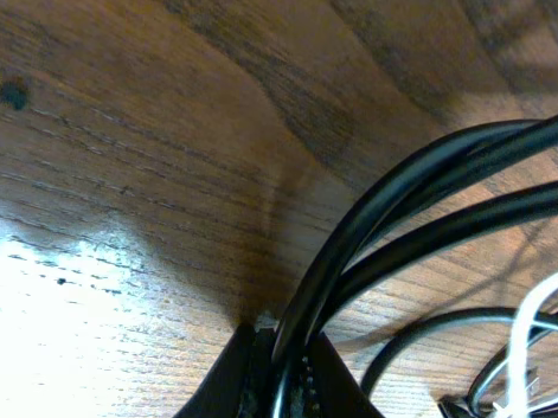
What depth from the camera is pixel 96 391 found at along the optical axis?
0.092 meters

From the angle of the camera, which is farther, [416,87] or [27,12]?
[416,87]

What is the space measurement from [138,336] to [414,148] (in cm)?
7.1

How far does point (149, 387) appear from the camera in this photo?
0.320 feet

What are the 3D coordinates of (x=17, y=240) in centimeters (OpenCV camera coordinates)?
(-4.2, 0.5, 6.2)

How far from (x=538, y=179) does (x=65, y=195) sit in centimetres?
10.4

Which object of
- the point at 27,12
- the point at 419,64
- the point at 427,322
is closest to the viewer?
the point at 27,12

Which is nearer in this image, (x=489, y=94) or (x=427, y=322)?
(x=489, y=94)

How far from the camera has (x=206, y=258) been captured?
77 millimetres

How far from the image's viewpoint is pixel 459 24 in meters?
0.063

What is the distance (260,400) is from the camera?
8.0 centimetres

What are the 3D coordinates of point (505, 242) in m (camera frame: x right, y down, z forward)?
(0.064, 0.009, 0.107)

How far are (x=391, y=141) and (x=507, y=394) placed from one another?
0.171 m

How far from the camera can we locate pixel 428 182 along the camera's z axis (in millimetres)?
79

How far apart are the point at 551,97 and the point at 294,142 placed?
0.057 metres

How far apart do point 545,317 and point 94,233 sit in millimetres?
153

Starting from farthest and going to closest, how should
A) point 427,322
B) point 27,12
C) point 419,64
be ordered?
point 427,322
point 419,64
point 27,12

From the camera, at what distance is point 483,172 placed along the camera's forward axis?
7.8 cm

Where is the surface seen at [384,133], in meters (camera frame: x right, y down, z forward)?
(0.020, -0.014, 0.071)

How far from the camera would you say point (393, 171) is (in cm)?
7.6

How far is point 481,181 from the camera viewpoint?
0.286 ft

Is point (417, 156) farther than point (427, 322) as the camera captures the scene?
No
